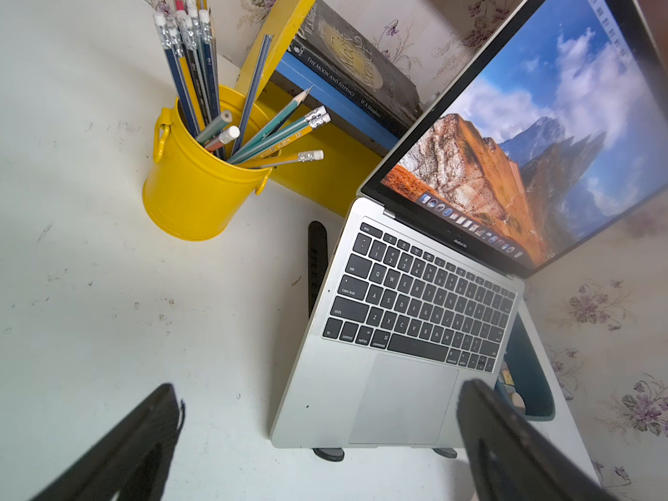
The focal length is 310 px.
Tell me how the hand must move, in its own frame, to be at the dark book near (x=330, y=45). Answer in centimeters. Right 0.8 centimeters / up 9.3 centimeters / forward 35.9 centimeters.
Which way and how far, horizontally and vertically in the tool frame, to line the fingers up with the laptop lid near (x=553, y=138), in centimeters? Right 19.2 centimeters / up 2.7 centimeters.
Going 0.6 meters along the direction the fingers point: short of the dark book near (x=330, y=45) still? No.
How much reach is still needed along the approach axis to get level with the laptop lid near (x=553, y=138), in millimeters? 198 millimeters.
